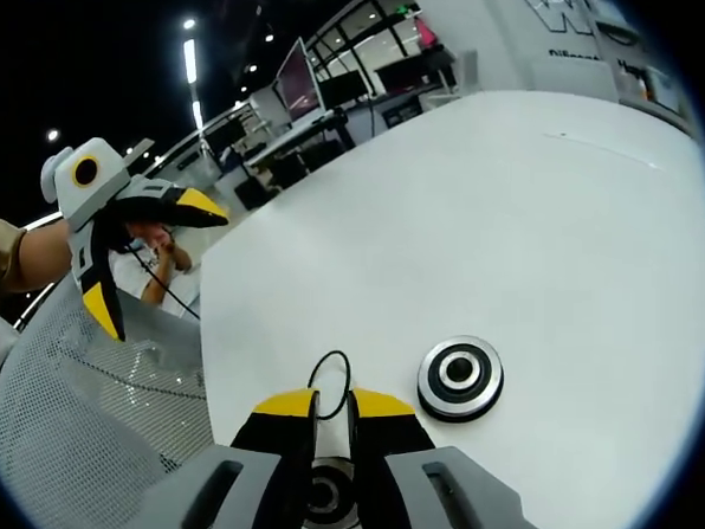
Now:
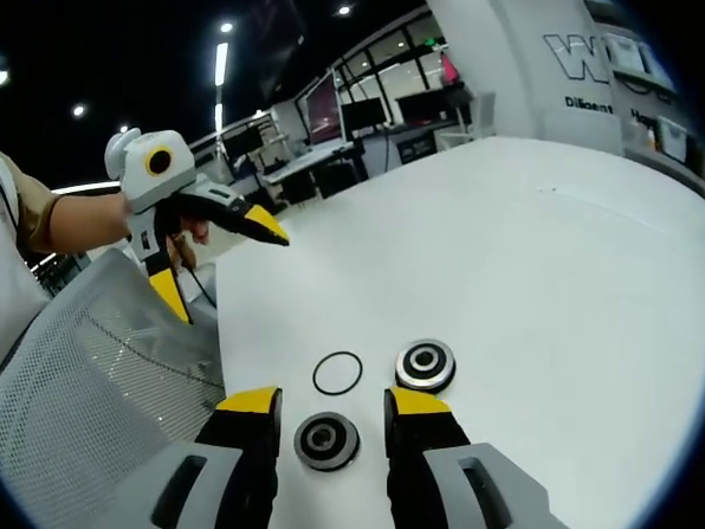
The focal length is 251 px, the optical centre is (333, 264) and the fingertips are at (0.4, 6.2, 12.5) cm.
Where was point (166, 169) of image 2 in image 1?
[94, 178]
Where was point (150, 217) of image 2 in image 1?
[88, 231]
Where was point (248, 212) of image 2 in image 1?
[181, 198]
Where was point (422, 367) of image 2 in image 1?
[459, 384]
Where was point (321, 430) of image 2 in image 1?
[321, 484]
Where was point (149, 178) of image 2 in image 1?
[79, 191]
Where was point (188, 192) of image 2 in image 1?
[124, 196]
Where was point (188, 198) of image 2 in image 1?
[125, 202]
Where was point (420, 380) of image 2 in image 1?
[456, 403]
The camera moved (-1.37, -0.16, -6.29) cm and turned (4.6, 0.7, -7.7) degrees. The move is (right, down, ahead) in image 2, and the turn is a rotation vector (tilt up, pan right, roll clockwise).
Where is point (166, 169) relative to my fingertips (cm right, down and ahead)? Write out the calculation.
Match in image 1: (94, 178)
Lens distortion: too large to triangulate
Estimated depth ≈ 17.8 cm
Right of the camera ≈ -15.1 cm
Down from the camera ≈ -8.6 cm
From the fingertips = (right, down, depth) − fingertips = (-15.1, -8.6, 17.8) − (0.4, 6.2, 12.5) = (-15.5, -14.8, 5.3) cm
If I closed now, would that point be between the fingertips? no
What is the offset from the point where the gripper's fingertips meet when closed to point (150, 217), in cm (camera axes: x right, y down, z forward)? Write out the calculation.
Match in image 1: (88, 231)
Lens distortion: too large to triangulate
Estimated depth ≈ 18.2 cm
Right of the camera ≈ -16.7 cm
Down from the camera ≈ -4.3 cm
From the fingertips = (right, down, depth) − fingertips = (-16.7, -4.3, 18.2) − (0.4, 6.2, 12.5) = (-17.1, -10.5, 5.7) cm
If I closed now, would that point be between the fingertips? no
